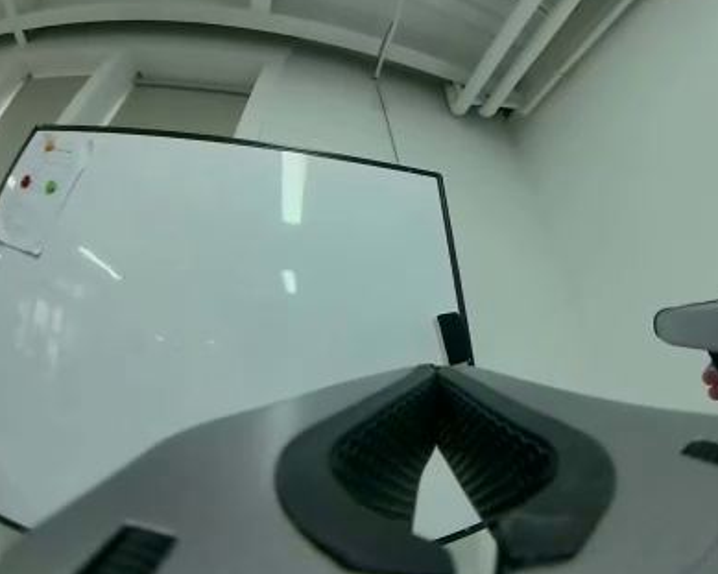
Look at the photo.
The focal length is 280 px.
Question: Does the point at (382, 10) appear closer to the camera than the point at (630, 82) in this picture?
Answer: No.

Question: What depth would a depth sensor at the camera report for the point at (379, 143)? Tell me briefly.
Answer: About 117.6 cm.

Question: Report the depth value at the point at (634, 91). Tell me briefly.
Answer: About 69.1 cm from the camera.

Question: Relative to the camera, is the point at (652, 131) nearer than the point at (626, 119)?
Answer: Yes.

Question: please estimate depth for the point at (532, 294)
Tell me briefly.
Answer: Maybe 111.4 cm.

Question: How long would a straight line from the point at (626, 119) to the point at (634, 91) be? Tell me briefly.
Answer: They're about 15.9 cm apart.

